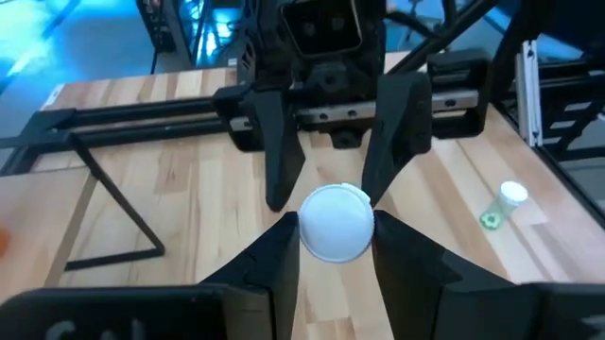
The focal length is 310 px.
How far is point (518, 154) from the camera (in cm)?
44.2
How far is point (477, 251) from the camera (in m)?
0.343
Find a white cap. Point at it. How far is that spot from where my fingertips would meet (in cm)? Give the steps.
Where the fingertips would meet: at (334, 226), depth ≈ 11.0 cm
White cap: at (335, 213), depth ≈ 9.8 cm
Forward = object depth - fingertip depth = 9.8 - 11.0 = -1.2 cm
Right of the fingertips ≈ -0.1 cm
Down from the fingertips ≈ -0.6 cm
Straight-line distance = sqrt(forward^2 + right^2 + down^2) = sqrt((-1.2)^2 + (-0.1)^2 + (-0.6)^2) = 1.3 cm
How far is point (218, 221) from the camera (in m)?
0.372
